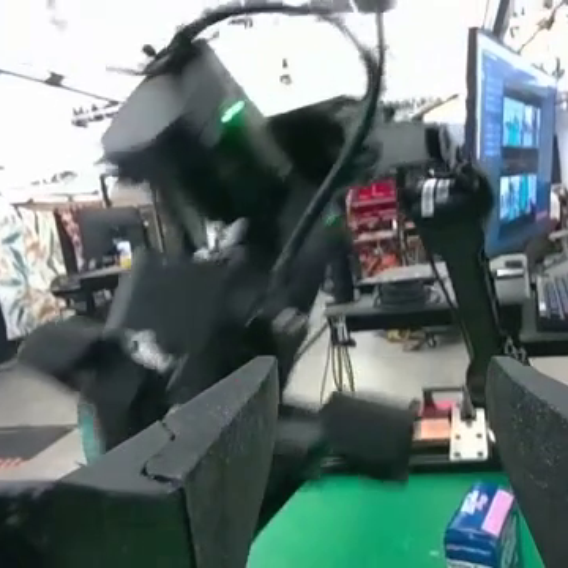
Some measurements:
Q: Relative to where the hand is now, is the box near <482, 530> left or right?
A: Should be right.
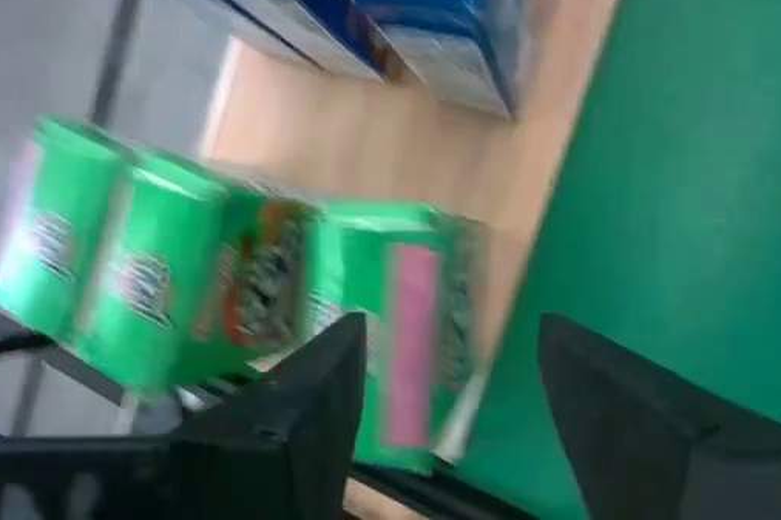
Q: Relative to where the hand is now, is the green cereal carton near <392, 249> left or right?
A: Should be left.
